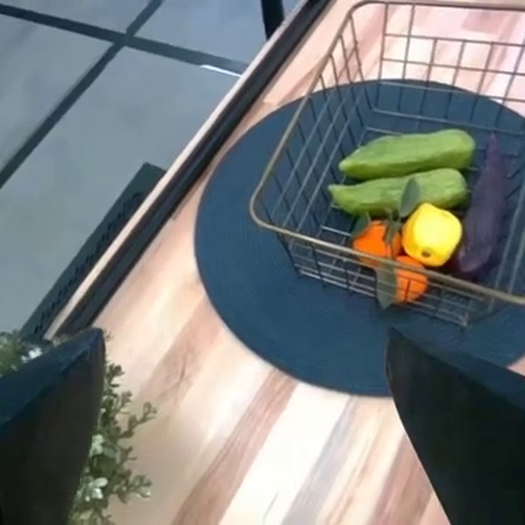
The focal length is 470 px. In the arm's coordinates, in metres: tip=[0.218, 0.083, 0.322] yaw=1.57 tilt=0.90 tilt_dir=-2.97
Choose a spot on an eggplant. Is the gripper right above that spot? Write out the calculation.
Eggplant: at (486, 212)
Going straight down, the gripper lands at: (306, 491)
Offset right in the image ≈ 0.191 m
Offset up in the image ≈ 0.223 m
Image right, in the arm's axes = (cos(yaw), sin(yaw)) = (cos(1.57), sin(1.57)) = (0.001, 1.000)
Image up, in the arm's axes = (-sin(yaw), cos(yaw)) = (-1.000, 0.001)
Move = offset right * image right + offset up * image up = 0.191 * (0.001, 1.000) + 0.223 * (-1.000, 0.001) = (-0.223, 0.191) m
Goal = tip + move = (0.218, 0.083) + (-0.223, 0.191) = (-0.005, 0.274) m
Distance to move = sqrt((-0.223)^2 + 0.191^2) = 0.294 m
Lined up (within 0.02 m)? 0.294 >= 0.02, so no
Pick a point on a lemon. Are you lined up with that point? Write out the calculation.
Lemon: at (432, 232)
Going straight down, the gripper lands at: (306, 491)
Offset right in the image ≈ 0.134 m
Offset up in the image ≈ 0.197 m
Image right, in the arm's axes = (cos(yaw), sin(yaw)) = (cos(1.57), sin(1.57)) = (0.001, 1.000)
Image up, in the arm's axes = (-sin(yaw), cos(yaw)) = (-1.000, 0.001)
Move = offset right * image right + offset up * image up = 0.134 * (0.001, 1.000) + 0.197 * (-1.000, 0.001) = (-0.197, 0.134) m
Goal = tip + move = (0.218, 0.083) + (-0.197, 0.134) = (0.021, 0.217) m
Distance to move = sqrt((-0.197)^2 + 0.134^2) = 0.238 m
Lined up (within 0.02 m)? 0.238 >= 0.02, so no
